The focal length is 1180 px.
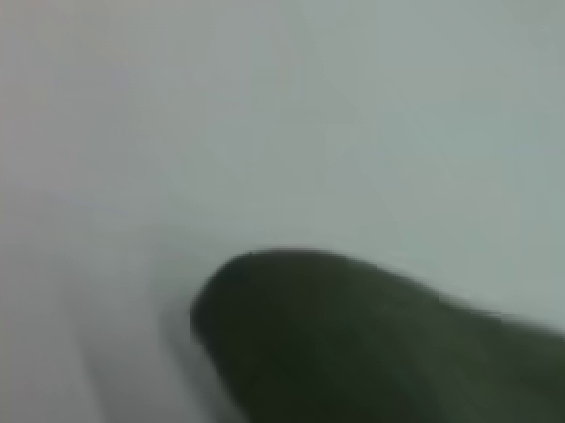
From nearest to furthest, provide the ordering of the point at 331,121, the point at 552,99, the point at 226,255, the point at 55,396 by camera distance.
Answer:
the point at 55,396 < the point at 226,255 < the point at 331,121 < the point at 552,99

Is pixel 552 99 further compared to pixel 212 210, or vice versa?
pixel 552 99

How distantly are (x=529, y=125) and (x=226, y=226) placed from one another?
0.638 feet

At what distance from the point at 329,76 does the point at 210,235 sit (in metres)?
0.10

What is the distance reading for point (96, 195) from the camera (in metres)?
0.25

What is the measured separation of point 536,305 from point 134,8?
0.15 metres

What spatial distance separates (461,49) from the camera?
429mm

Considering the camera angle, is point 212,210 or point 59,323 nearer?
point 59,323

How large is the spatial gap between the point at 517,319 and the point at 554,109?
142 mm

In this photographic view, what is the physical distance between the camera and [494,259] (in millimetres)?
359

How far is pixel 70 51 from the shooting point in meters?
0.27

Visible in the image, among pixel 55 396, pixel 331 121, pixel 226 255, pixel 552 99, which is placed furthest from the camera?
pixel 552 99

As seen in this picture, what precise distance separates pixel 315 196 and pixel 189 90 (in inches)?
1.68

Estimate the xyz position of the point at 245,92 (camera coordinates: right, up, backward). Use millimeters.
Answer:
(-10, 31, -315)

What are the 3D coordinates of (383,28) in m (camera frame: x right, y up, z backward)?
(0.033, 0.061, -0.395)

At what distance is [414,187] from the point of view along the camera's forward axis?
35.0cm

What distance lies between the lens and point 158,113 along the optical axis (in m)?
0.28

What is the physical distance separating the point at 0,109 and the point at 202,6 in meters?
0.09

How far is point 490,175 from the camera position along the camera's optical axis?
0.39 m

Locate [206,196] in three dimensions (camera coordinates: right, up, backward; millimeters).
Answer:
(-18, 3, -278)

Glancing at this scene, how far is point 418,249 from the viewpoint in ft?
1.08

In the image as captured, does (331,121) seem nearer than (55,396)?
No

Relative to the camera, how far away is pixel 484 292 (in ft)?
1.13
